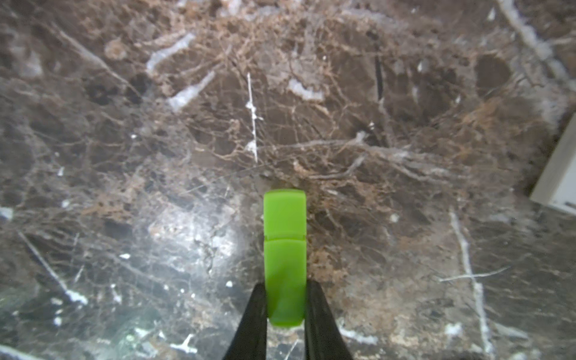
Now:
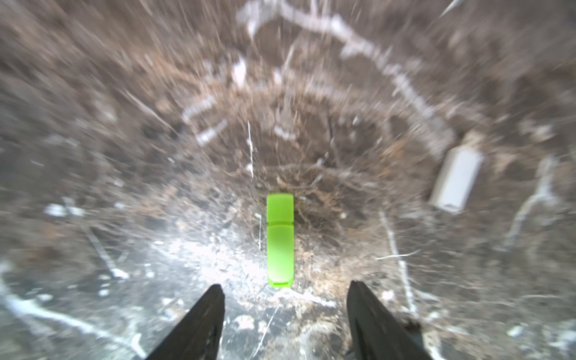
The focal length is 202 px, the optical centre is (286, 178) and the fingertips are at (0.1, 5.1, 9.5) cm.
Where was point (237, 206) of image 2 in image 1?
[235, 205]
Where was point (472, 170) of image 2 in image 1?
out of view
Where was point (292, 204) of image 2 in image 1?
[305, 206]
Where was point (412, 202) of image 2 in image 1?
[503, 198]
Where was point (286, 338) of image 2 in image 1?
out of view
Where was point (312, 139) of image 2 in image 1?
[349, 100]
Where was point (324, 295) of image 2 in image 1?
[360, 328]
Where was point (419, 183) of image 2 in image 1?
[516, 168]
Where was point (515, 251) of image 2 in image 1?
out of view
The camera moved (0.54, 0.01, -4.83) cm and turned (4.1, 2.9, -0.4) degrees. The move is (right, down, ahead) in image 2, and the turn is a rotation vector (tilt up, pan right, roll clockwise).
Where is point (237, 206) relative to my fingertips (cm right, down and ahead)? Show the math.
Match in image 1: (235, 205)
Lens distortion: small
Without the rotation = (235, 205) rotated by (-4.1, -2.9, 0.4) degrees = (223, 220)
Shift in x = 223 − 237 = -14 px
Pixels from centre = 223 − 286 = -63 px
Depth = (focal length × move right − pixels from centre × move ahead) / shift = (202 × 0.54 − (-63) × (-4.83)) / (-14) = (109.08 − 304.29) / (-14) = -195.21 / (-14) = 13.9 cm
Right of the camera = (x − centre x) × depth / focal length = (237 − 286) × 13.9 / 202 = -3.4 cm
Down from the camera = (y − centre y) × depth / focal length = (206 − 178) × 13.9 / 202 = 1.9 cm
Offset = (right, down, depth) − fingertips = (-3.4, 1.9, 13.9) − (0.1, 5.1, 9.5) = (-3.5, -3.2, 4.4) cm
Between the fingers? no
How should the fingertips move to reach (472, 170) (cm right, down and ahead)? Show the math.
Match in image 1: out of view, so can't triangulate
Depth ≈ 14.1 cm
Right of the camera = (x − centre x) × depth / focal length = (472 − 286) × 14.1 / 202 = 13.0 cm
Down from the camera = (y − centre y) × depth / focal length = (170 − 178) × 14.1 / 202 = -0.6 cm
Offset = (right, down, depth) − fingertips = (13.0, -0.6, 14.1) − (0.1, 5.1, 9.5) = (12.9, -5.7, 4.6) cm
Between the fingers? no
